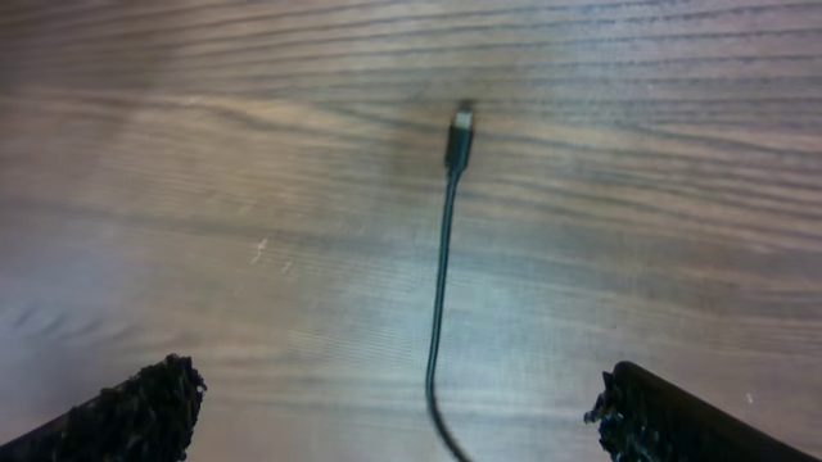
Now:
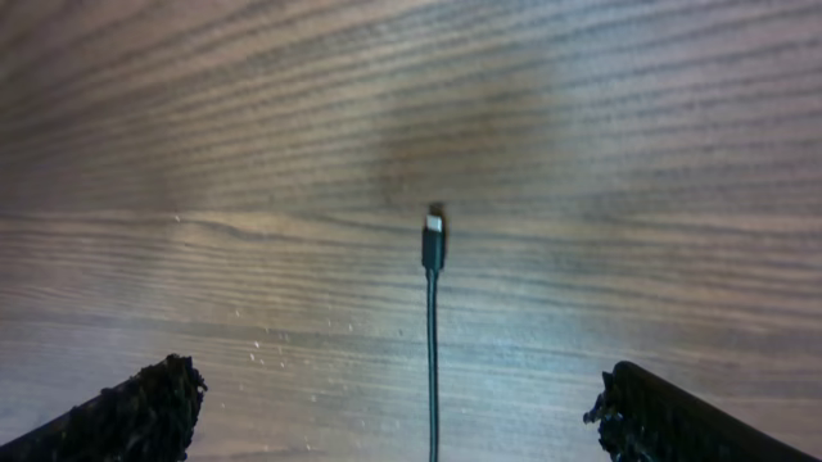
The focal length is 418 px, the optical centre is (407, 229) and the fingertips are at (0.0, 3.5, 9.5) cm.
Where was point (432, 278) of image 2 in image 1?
[453, 180]
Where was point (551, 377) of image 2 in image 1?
[559, 290]
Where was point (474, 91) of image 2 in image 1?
out of view
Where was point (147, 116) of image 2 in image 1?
out of view
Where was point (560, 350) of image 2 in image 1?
[570, 264]
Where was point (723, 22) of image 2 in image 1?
out of view
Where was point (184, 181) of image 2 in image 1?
[198, 60]
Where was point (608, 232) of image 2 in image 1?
[635, 142]
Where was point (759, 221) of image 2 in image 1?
[785, 139]
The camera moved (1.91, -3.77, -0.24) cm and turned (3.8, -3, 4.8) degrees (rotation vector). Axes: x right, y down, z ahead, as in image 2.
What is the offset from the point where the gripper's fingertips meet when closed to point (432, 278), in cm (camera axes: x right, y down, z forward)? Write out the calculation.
In image 1: (453, 180)
Lens distortion: small
Corrected for the turn = (453, 180) rotated by (-3.8, 3, -4.8) degrees = (472, 203)
Parallax in y = 203 - 278 = -75 px
Pixels from centre = 203 - 229 = -26 px
Depth = (focal length * move down - pixels from centre * move ahead) / parallax = (418 * (-3.77) - (-26) * (-0.24)) / (-75) = (-1575.86 - 6.24) / (-75) = -1582.1 / (-75) = 21.1 cm
Right of the camera = (x - centre x) * depth / focal length = (432 - 407) * 21.1 / 418 = 1.3 cm
Down from the camera = (y - centre y) * depth / focal length = (278 - 229) * 21.1 / 418 = 2.5 cm
Offset = (right, down, depth) - fingertips = (1.3, 2.5, 21.1) - (0.0, 3.5, 9.5) = (1.3, -1.0, 11.6) cm
Would the fingertips close on that exact spot? no
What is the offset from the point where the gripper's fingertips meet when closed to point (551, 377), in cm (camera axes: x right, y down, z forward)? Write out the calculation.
In image 1: (559, 290)
Lens distortion: small
Corrected for the turn = (559, 290) rotated by (-3.8, 3, -4.8) degrees = (592, 306)
Parallax in y = 306 - 377 = -71 px
Pixels from centre = 306 - 229 = 77 px
Depth = (focal length * move down - pixels from centre * move ahead) / parallax = (418 * (-3.77) - 77 * (-0.24)) / (-71) = (-1575.86 - (-18.48)) / (-71) = -1557.38 / (-71) = 21.9 cm
Right of the camera: about 7.7 cm
Down from the camera: about 7.9 cm
Offset = (right, down, depth) - fingertips = (7.7, 7.9, 21.9) - (0.0, 3.5, 9.5) = (7.7, 4.4, 12.4) cm
Would the fingertips close on that exact spot? no
